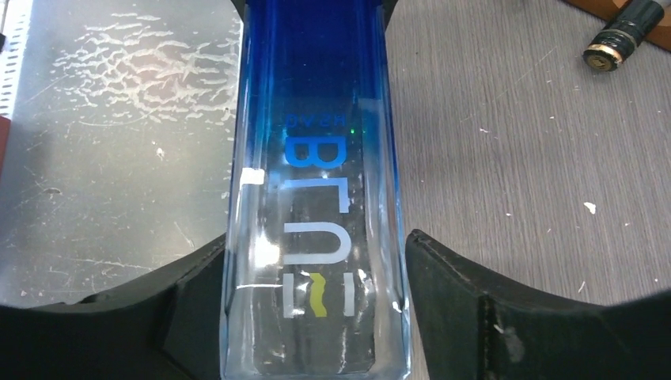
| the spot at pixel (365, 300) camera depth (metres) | 0.11 |
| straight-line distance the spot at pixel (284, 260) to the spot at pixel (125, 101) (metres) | 0.40 |
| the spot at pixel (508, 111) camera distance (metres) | 0.31 |
